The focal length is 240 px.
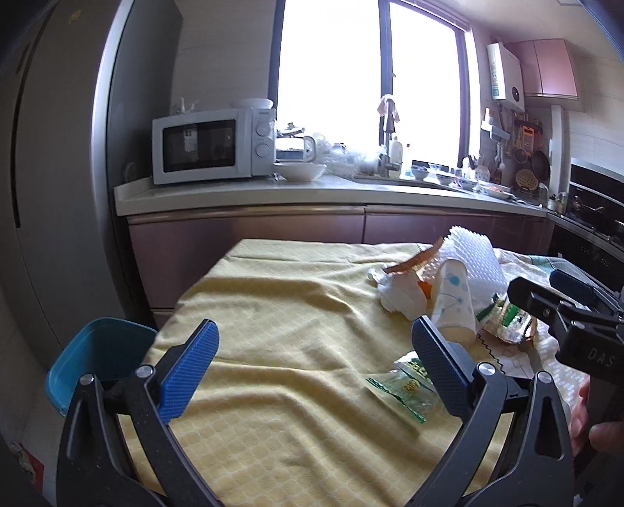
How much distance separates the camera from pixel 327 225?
69.2 cm

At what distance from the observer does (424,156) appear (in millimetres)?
1425

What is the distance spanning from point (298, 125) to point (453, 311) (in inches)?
43.09

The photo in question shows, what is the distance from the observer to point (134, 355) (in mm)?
289

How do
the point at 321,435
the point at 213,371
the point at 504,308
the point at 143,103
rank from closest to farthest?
the point at 321,435
the point at 213,371
the point at 504,308
the point at 143,103

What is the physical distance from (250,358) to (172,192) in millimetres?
605

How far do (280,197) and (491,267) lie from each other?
1.716 ft

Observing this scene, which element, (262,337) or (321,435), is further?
(262,337)

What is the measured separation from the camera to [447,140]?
1.418 meters

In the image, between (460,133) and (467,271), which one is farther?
(460,133)

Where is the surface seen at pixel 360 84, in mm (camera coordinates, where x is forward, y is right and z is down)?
(1145, 269, -985)

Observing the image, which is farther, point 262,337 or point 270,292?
point 270,292

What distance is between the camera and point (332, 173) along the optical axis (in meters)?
1.063

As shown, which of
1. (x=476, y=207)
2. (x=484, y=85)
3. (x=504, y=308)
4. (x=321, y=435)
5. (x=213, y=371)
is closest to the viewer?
(x=321, y=435)

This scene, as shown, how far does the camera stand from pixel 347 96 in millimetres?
1164

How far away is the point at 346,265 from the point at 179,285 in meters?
0.542

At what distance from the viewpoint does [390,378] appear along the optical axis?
19.1 centimetres

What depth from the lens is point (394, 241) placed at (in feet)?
2.507

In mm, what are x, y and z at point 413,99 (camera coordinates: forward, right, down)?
(1251, 653, -1010)

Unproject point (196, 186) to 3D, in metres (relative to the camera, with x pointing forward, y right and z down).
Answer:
(0.701, -0.386, -0.218)

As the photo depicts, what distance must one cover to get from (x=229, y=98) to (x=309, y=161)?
1.705 ft

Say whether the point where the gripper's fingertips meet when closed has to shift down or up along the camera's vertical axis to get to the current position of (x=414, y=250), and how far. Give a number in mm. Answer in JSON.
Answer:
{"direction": "up", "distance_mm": 40}

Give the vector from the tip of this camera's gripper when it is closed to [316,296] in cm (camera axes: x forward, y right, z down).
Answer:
(17.2, 0.3, 2.1)

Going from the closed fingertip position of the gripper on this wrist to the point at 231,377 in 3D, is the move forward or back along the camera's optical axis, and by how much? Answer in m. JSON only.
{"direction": "forward", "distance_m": 0.050}

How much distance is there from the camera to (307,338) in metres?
0.240

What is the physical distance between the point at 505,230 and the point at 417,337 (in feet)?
4.002

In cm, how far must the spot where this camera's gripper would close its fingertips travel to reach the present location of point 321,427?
9.6
